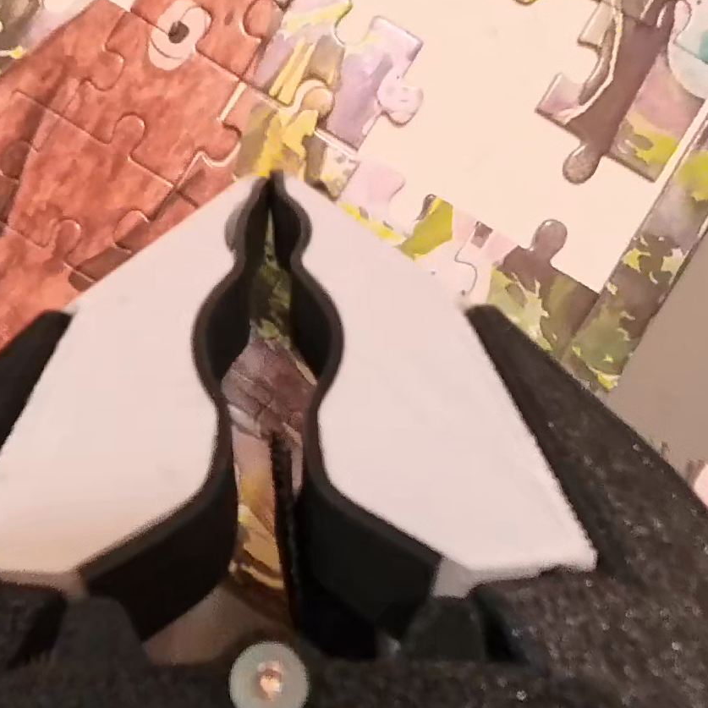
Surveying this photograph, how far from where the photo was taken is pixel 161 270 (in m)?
0.100

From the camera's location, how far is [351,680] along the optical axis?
0.057m

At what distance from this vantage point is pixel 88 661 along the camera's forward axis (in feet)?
0.191

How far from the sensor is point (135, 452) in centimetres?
7.5

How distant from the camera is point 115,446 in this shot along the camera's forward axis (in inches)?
2.96

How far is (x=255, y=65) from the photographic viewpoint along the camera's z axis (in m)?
0.160
